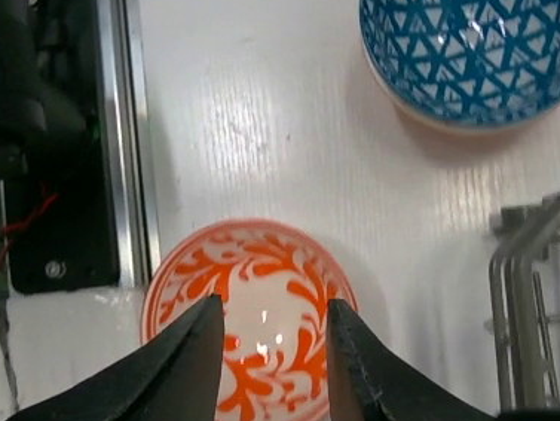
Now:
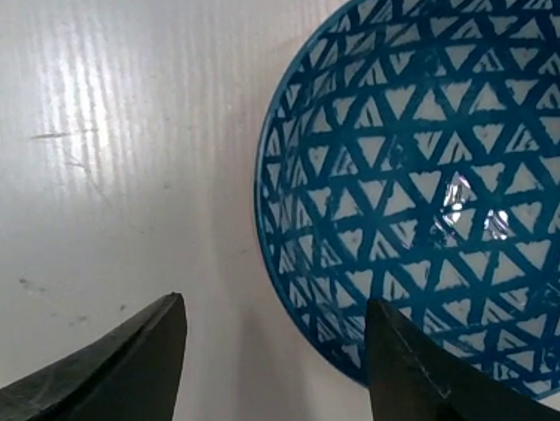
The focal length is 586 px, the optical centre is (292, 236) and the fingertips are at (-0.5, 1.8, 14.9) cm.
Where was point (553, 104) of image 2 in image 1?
out of view
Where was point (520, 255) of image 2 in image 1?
[532, 67]
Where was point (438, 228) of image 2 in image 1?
[481, 62]
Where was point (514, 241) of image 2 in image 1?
[529, 61]
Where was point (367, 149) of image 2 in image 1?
[431, 16]
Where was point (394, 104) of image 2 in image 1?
out of view
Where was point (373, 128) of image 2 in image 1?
[435, 4]
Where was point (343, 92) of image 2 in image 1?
out of view
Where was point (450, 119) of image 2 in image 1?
out of view
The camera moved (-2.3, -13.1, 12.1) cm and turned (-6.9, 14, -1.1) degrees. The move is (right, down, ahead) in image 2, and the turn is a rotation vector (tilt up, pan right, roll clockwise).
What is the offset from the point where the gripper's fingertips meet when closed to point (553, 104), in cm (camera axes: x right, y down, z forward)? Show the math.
Match in image 1: out of view, so can't triangulate
Depth ~ 18.1 cm
Right of the camera = (x - centre x) * depth / focal length = (553 - 292) * 18.1 / 586 = 8.1 cm
Down from the camera = (y - centre y) * depth / focal length = (104 - 236) * 18.1 / 586 = -4.1 cm
Offset = (right, down, depth) - fingertips = (8.1, -4.1, 18.1) - (-0.5, 1.8, 14.9) = (8.6, -5.9, 3.2) cm
Between the fingers? no
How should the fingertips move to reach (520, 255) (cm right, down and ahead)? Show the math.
Match in image 1: (532, 67)
Lens distortion: small
With the camera's turn undone = (532, 67) rotated by (6.9, -14, 1.1) degrees = (387, 5)
Shift in y = 5 - 255 = -250 px
Pixels from centre = 5 - 236 = -231 px
Depth = (focal length * move down - pixels from centre * move ahead) / shift = (586 * (-13.1) - (-231) * 12.1) / (-250) = (-7676.6 - (-2795.1)) / (-250) = -4881.5 / (-250) = 19.5 cm
Right of the camera = (x - centre x) * depth / focal length = (520 - 292) * 19.5 / 586 = 7.6 cm
Down from the camera = (y - centre y) * depth / focal length = (255 - 236) * 19.5 / 586 = 0.6 cm
Offset = (right, down, depth) - fingertips = (7.6, 0.6, 19.5) - (-0.5, 1.8, 14.9) = (8.1, -1.2, 4.6) cm
Between the fingers? no
